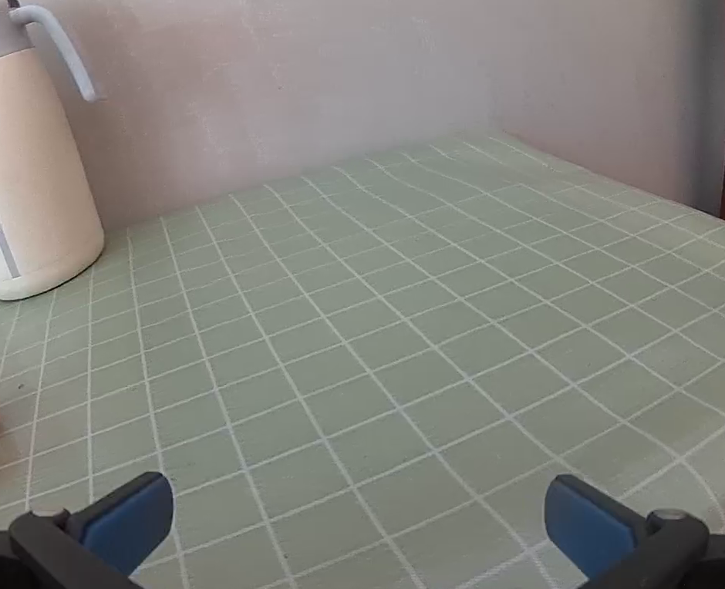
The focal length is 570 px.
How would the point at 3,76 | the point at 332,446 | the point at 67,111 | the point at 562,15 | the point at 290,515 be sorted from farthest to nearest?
1. the point at 562,15
2. the point at 67,111
3. the point at 3,76
4. the point at 332,446
5. the point at 290,515

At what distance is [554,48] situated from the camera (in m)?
0.669

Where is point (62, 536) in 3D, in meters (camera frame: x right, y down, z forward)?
(-0.046, 0.036, 0.073)

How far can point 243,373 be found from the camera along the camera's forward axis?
296mm

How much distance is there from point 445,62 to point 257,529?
57.4 cm

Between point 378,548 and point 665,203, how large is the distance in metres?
0.366

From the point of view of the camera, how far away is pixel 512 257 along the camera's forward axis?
36.1 cm

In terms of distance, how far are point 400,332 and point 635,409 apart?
13.1cm

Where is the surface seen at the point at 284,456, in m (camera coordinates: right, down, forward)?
(-0.033, 0.068, 0.234)

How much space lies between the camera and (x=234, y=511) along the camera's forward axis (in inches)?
8.24

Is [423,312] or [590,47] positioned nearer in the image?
[423,312]

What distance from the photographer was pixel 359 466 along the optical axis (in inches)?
8.74

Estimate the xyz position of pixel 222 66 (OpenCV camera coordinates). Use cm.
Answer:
(-14.1, -23.4, 54.3)

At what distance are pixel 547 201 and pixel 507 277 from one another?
5.37 inches

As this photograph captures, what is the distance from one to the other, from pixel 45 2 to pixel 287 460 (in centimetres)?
50.5

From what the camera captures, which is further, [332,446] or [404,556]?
[332,446]

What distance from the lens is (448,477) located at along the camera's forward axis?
207mm

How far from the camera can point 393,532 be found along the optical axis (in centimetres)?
18.6

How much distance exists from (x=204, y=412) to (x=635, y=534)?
0.735 feet

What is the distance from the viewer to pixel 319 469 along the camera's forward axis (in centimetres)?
22.4

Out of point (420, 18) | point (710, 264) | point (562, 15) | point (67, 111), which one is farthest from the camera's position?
point (562, 15)

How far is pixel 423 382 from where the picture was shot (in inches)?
10.39

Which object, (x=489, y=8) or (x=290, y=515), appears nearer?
(x=290, y=515)
